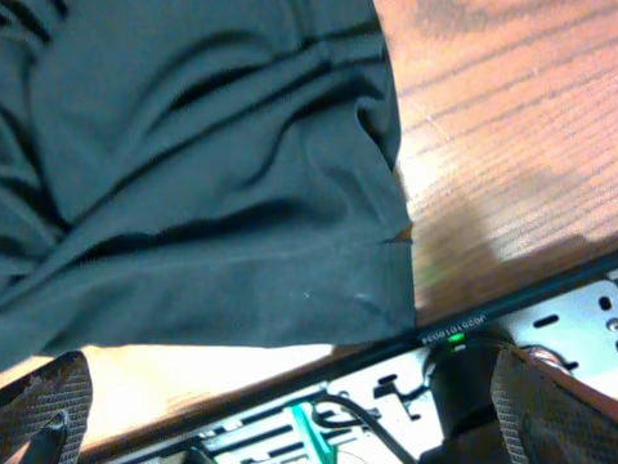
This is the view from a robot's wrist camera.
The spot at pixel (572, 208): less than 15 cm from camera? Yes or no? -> No
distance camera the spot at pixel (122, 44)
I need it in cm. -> 23.9 cm
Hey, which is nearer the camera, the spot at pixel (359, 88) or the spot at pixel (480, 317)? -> The spot at pixel (359, 88)
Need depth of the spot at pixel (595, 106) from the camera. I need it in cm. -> 25.4 cm
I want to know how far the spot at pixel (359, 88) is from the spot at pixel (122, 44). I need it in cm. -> 14.1 cm
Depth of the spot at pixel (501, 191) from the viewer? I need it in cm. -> 27.7 cm
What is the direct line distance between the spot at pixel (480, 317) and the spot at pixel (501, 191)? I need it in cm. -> 8.6 cm
